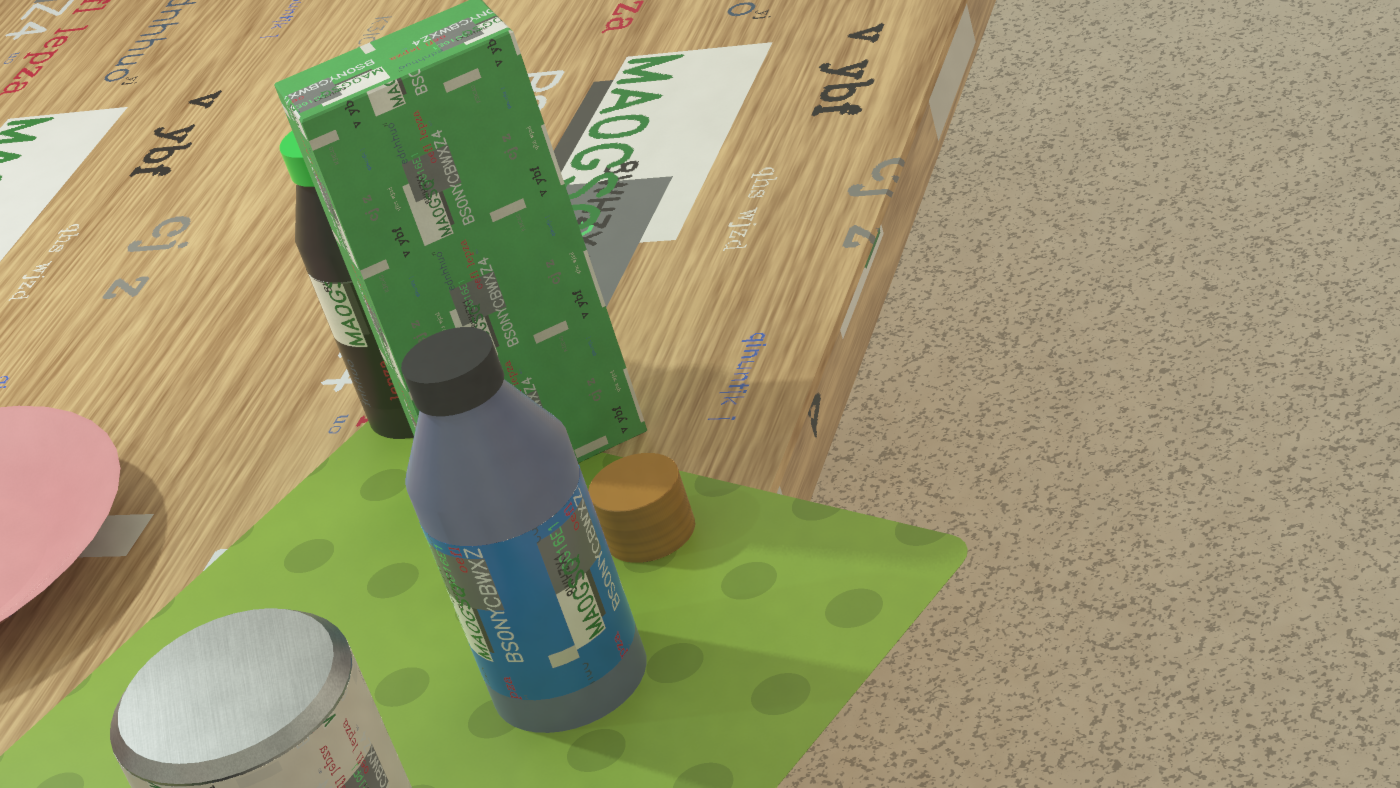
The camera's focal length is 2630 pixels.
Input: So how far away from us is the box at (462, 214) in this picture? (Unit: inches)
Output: ~37.0 inches
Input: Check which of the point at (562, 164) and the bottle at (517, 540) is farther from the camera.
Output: The point at (562, 164)
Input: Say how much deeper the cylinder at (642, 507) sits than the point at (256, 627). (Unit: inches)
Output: ~5.8 inches
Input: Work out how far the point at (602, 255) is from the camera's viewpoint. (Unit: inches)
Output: ~44.5 inches
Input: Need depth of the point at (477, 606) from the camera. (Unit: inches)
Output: ~33.7 inches
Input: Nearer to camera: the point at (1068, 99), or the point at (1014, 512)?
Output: The point at (1014, 512)
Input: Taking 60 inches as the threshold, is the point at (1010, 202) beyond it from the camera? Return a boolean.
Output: True
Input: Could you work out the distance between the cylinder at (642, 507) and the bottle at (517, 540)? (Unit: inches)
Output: ~4.0 inches
